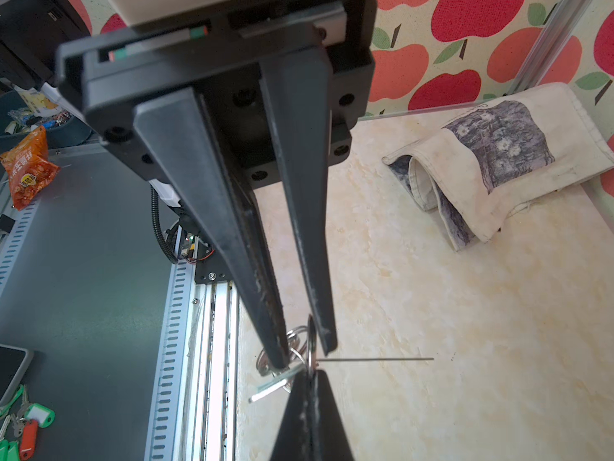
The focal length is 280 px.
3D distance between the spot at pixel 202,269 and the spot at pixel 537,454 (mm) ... 578
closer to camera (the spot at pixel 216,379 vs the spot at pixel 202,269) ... spot at pixel 216,379
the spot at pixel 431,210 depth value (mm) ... 571
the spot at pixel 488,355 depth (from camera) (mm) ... 448
